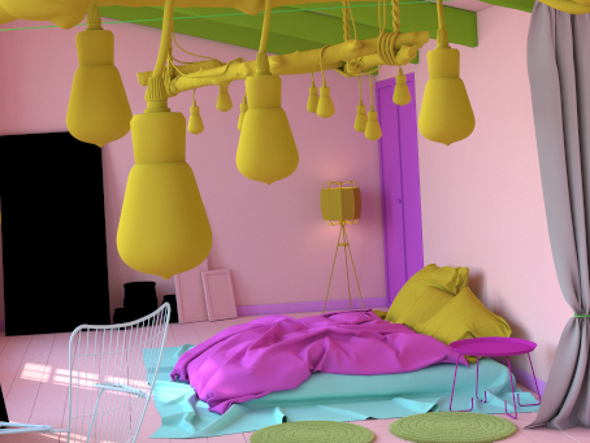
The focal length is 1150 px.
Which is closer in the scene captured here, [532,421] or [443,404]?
[532,421]

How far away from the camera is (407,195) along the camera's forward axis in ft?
40.3

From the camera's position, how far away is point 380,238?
13.4 meters

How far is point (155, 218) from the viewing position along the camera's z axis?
1.17 metres

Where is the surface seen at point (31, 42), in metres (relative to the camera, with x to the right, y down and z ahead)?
(-2.94, -2.01, 12.62)

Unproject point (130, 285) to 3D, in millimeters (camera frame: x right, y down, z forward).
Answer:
(-1806, 701, 12594)

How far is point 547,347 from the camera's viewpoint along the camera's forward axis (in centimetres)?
856

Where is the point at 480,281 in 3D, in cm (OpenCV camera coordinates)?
(155, 50, 1000)

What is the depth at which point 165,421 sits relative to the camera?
8.15m

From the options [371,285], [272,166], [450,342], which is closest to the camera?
[272,166]

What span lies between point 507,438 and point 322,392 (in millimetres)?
1566

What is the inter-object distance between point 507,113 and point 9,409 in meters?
4.46

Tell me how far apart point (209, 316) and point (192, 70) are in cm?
596

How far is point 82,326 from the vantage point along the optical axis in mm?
4819

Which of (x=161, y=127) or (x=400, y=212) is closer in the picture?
(x=161, y=127)

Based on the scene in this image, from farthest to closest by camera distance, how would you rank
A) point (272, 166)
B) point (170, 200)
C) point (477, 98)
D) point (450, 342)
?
point (477, 98) → point (450, 342) → point (272, 166) → point (170, 200)

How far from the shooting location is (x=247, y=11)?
6.12 feet

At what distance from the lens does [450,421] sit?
312 inches

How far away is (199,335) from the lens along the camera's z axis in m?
11.9

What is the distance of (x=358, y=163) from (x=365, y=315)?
3.39 meters

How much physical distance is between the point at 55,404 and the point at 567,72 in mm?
4551

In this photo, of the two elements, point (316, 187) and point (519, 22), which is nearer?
point (519, 22)

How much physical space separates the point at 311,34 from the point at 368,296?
3515 millimetres
